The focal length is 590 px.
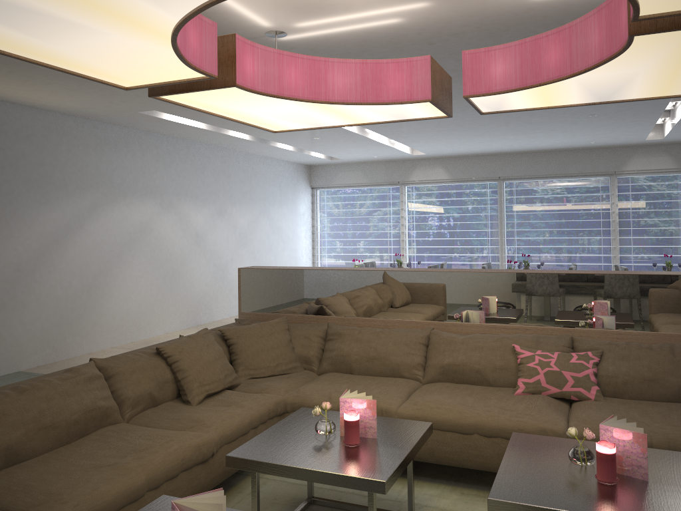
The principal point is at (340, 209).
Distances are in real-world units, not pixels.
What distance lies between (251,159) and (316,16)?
6.16 meters

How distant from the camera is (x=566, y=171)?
31.2 feet

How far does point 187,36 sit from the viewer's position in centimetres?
213

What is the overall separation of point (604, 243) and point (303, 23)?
7.60 meters

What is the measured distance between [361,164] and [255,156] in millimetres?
2258

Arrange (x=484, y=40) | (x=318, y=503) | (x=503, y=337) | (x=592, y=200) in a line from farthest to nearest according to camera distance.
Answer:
(x=592, y=200)
(x=484, y=40)
(x=503, y=337)
(x=318, y=503)

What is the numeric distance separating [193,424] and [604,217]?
8.36 metres

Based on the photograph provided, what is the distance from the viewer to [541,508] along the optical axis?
1832mm

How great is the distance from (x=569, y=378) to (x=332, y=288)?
5.33ft

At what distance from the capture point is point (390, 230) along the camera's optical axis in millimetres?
10830

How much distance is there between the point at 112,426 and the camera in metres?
2.69

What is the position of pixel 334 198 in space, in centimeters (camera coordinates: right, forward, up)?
(-11, 1128, 20)

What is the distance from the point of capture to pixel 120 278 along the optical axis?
669 cm

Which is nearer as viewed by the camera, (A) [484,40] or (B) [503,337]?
(B) [503,337]

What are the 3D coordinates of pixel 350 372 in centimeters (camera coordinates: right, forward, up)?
(6, 357, -99)

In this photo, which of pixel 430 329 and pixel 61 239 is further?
pixel 61 239

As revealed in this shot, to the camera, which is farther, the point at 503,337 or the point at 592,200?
the point at 592,200

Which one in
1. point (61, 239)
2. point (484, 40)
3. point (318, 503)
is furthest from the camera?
point (61, 239)

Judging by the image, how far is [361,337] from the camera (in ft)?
11.9

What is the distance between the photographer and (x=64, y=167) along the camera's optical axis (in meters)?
6.03

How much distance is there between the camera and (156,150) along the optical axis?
7.32 meters

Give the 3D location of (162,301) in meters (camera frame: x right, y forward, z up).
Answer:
(-2.22, 7.34, -1.15)

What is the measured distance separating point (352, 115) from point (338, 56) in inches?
43.1
